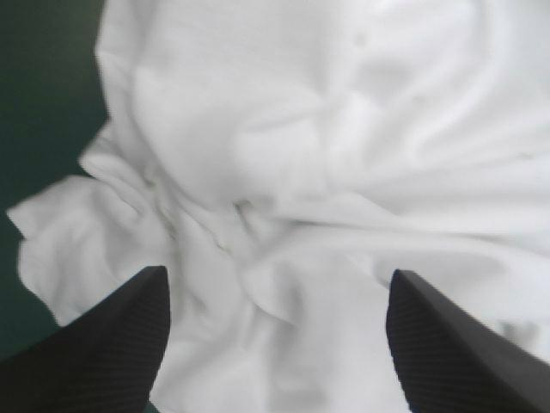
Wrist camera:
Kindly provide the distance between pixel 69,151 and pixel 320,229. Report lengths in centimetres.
Roughly 12.3 cm in a straight line.
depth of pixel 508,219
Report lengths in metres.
0.187 m from the camera.
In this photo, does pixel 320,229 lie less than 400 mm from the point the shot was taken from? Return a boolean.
true
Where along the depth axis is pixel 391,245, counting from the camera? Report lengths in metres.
It's roughly 0.195 m from the lens.
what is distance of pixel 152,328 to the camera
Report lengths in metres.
Looks like 0.107 m.
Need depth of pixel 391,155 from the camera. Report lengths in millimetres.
Approximately 183 mm.
